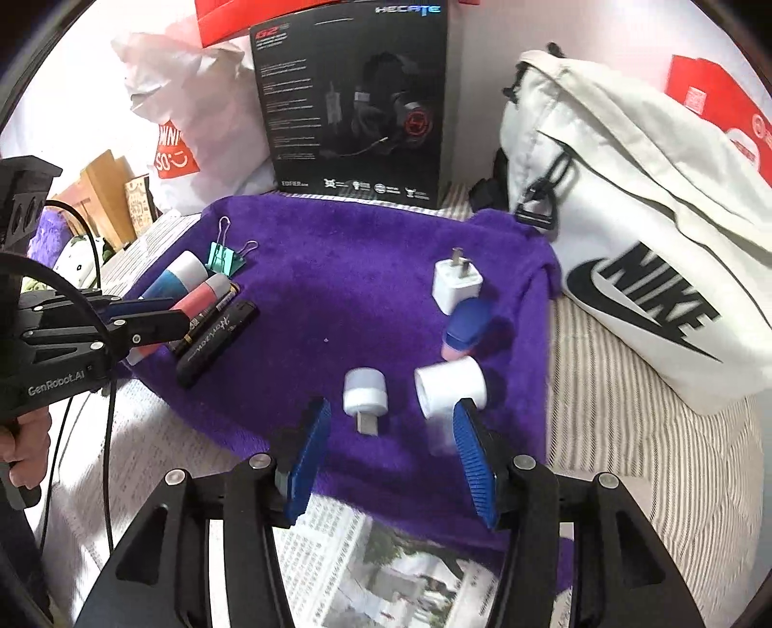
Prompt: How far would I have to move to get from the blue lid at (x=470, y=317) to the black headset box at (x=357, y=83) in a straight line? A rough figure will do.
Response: Straight line: 9 in.

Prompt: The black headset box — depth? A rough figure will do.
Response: The camera is 8 in from the black headset box.

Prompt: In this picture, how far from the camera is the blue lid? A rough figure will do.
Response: Somewhere near 6 in.

